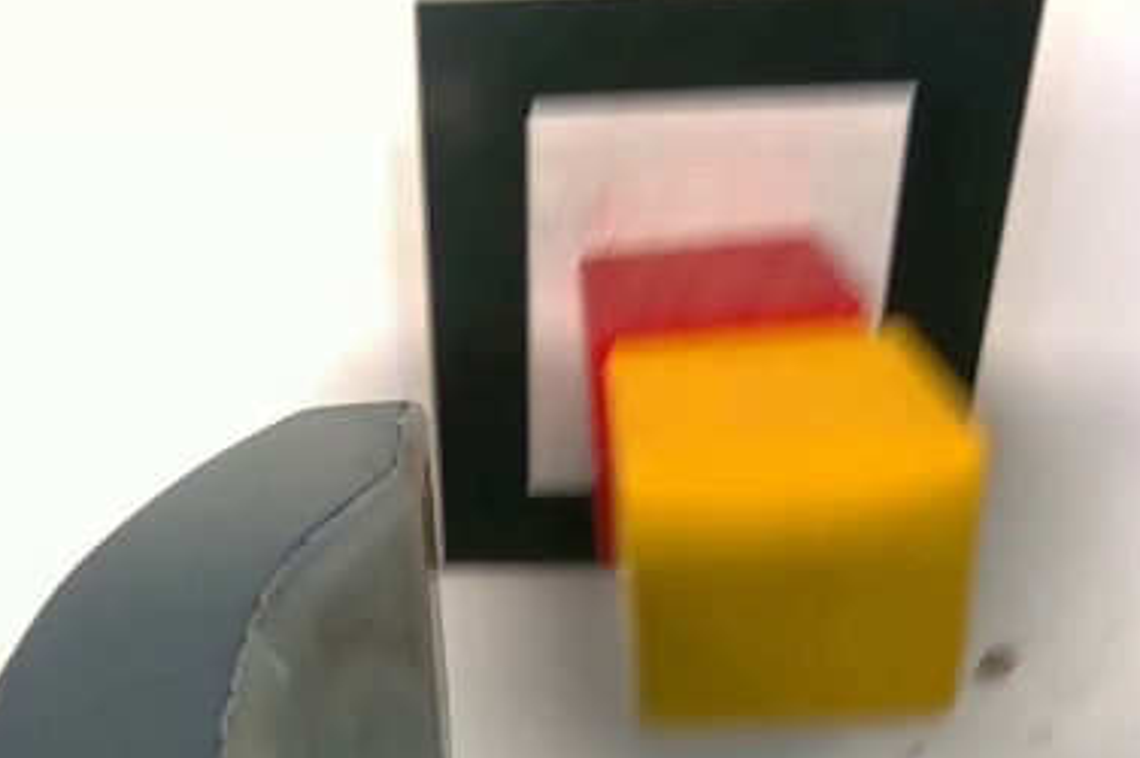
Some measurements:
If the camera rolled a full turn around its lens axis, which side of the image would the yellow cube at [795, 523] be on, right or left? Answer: right
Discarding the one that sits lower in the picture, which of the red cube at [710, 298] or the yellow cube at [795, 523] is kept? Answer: the red cube
